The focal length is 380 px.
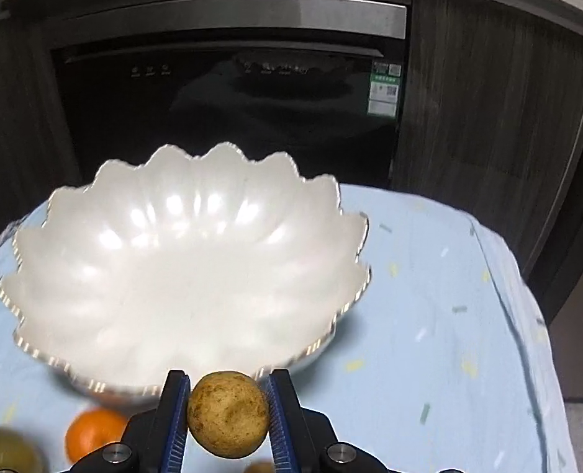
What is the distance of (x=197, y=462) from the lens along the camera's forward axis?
0.195m

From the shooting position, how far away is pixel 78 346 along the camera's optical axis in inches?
9.22

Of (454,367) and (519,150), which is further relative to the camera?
(519,150)

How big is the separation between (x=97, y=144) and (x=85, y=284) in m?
0.446

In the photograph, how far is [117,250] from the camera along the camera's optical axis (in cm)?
33.4

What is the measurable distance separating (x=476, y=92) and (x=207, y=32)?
1.313 feet

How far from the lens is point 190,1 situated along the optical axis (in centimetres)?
46.3

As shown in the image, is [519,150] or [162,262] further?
[519,150]

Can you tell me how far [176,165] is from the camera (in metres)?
0.374

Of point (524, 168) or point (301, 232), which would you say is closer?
point (301, 232)

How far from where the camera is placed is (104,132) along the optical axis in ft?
2.035

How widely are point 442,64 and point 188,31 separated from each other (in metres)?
0.369

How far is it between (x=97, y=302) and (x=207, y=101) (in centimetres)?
39.3

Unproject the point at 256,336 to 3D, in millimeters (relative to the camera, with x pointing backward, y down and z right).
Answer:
(-268, 72, -24)

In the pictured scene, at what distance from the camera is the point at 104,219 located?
33.6cm

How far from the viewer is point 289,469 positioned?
6.9 cm

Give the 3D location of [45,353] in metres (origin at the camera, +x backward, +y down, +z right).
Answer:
(-0.186, 0.069, -0.146)
